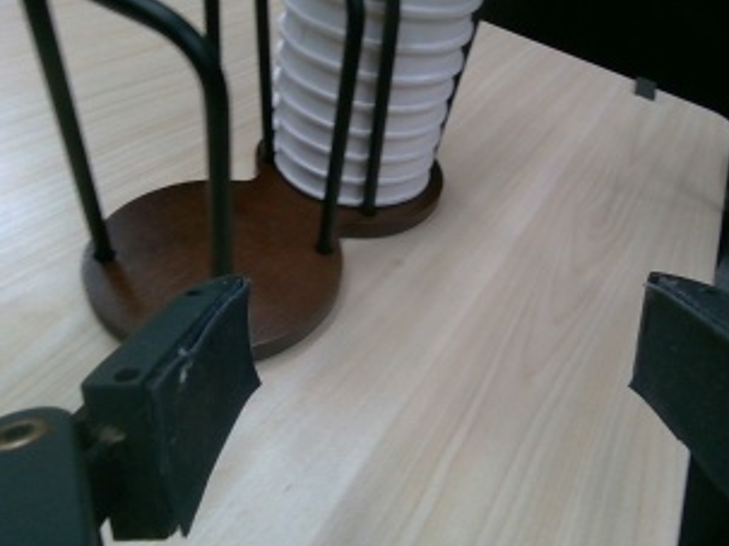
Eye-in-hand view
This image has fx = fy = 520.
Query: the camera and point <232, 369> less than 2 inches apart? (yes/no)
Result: No.
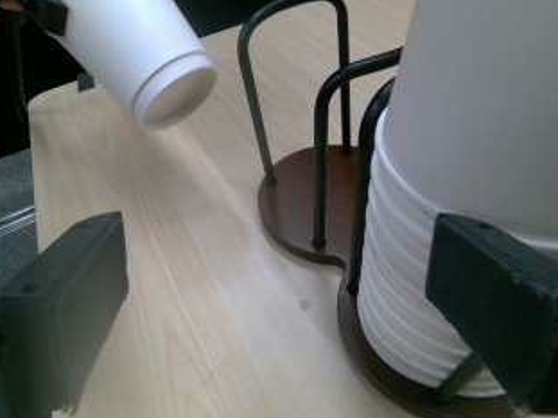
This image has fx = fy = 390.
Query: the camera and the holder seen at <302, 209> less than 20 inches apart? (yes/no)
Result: Yes.
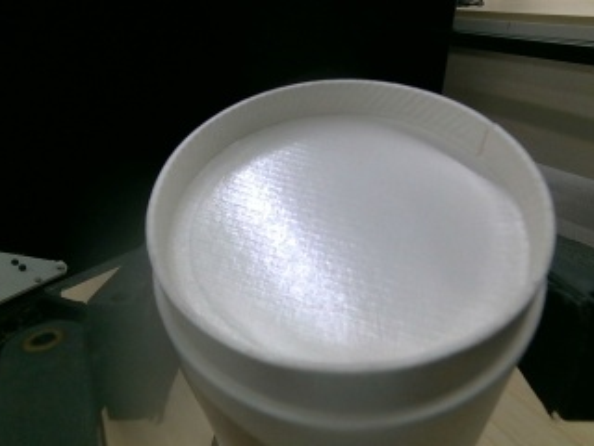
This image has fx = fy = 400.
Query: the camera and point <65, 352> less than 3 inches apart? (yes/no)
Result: Yes.
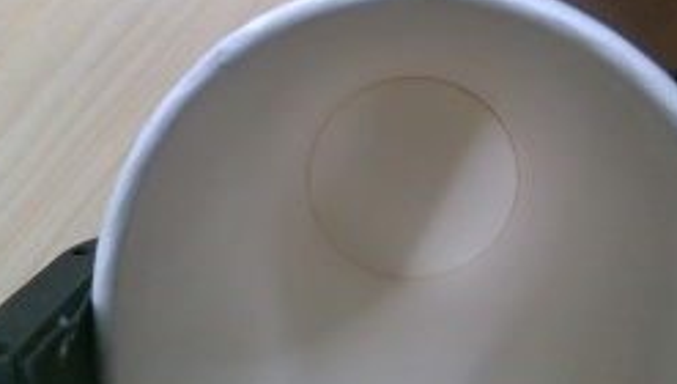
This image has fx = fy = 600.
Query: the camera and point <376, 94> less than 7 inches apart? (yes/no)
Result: Yes.
